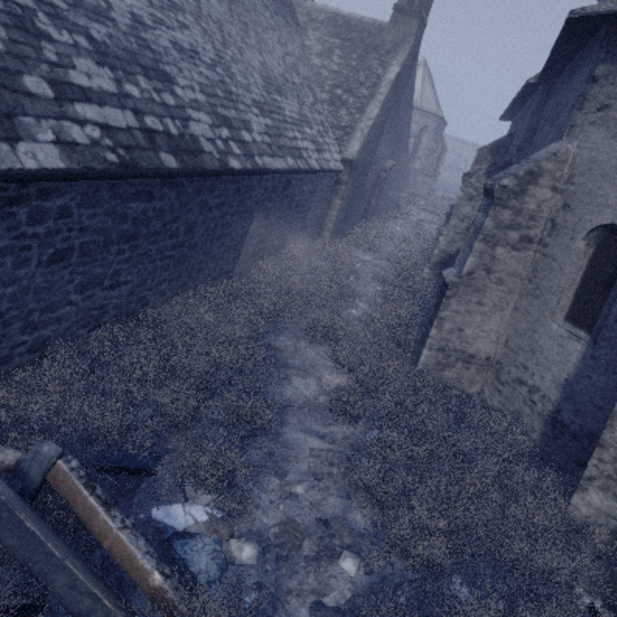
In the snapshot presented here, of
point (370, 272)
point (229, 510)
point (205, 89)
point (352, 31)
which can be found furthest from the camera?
point (352, 31)

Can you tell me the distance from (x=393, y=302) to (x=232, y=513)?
27.0 ft

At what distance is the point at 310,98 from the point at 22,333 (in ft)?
42.5

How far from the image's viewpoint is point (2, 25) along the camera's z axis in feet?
18.8

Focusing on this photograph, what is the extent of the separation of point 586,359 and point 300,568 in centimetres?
533

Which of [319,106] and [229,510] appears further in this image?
[319,106]

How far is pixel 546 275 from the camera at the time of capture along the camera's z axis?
8.45 metres

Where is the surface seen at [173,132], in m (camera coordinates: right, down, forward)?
(-2.11, -2.82, 7.90)

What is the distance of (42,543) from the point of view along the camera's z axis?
4.48 m

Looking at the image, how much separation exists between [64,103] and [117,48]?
2.06 meters

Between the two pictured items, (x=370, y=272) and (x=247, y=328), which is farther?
(x=370, y=272)

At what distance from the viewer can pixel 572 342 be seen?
7892 millimetres

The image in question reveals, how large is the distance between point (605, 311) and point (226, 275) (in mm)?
7607

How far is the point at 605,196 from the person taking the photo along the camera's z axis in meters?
7.43

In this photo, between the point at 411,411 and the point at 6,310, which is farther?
the point at 411,411

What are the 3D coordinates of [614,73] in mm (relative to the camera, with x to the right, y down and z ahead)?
(5156, -3935, 7341)

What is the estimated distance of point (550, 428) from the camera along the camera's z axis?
822 cm

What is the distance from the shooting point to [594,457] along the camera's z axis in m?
6.31

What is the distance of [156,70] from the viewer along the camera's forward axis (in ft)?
27.0

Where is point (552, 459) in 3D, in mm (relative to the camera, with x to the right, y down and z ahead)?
(4052, 2443, 8162)

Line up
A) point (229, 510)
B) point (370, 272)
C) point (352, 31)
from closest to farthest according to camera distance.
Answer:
point (229, 510), point (370, 272), point (352, 31)

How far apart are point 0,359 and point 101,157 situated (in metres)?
2.60

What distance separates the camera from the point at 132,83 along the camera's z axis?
7.48 m
